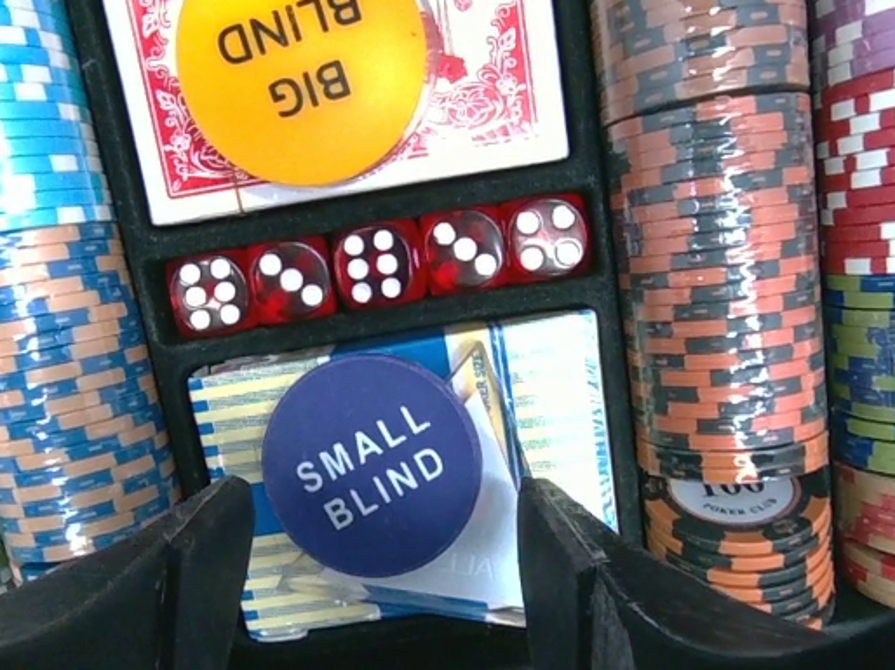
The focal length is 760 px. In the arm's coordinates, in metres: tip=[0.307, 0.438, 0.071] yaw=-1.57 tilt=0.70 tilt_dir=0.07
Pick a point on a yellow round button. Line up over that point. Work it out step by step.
Yellow round button: at (302, 51)
Going straight down, the gripper lands at: (383, 482)
Offset right in the picture: about -0.015 m
Offset up in the picture: about 0.085 m
Picture right, in the arm's axes = (cos(yaw), sin(yaw)) = (cos(-1.57), sin(-1.57)) = (0.001, -1.000)
Picture up, in the arm's axes = (-sin(yaw), cos(yaw)) = (1.000, 0.001)
Move = offset right * picture right + offset up * picture up = -0.015 * (0.001, -1.000) + 0.085 * (1.000, 0.001) = (0.085, 0.015) m
Target = tip + move = (0.307, 0.438) + (0.085, 0.015) = (0.392, 0.453) m
Distance to move = sqrt(0.085^2 + 0.015^2) = 0.086 m
Already lined up (within 0.02 m)? 0.086 >= 0.02, so no
